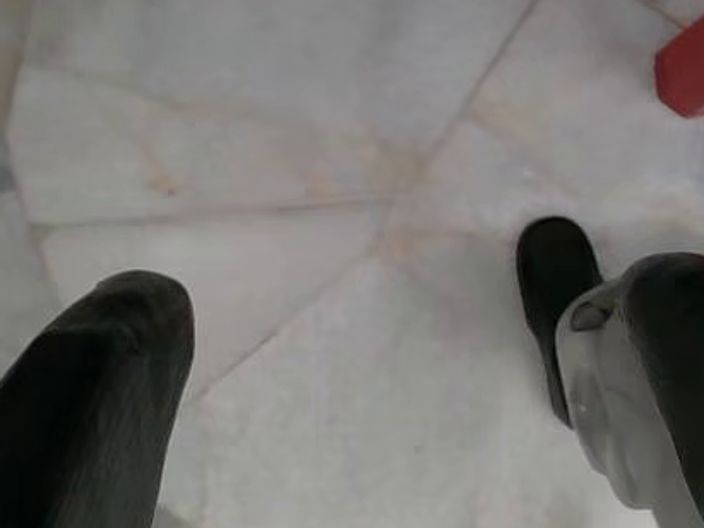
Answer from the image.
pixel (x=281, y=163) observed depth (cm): 62.9
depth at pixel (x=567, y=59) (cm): 60.1
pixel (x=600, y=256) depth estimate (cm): 61.2
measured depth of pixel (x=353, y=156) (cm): 62.3
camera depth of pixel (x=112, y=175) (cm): 64.2
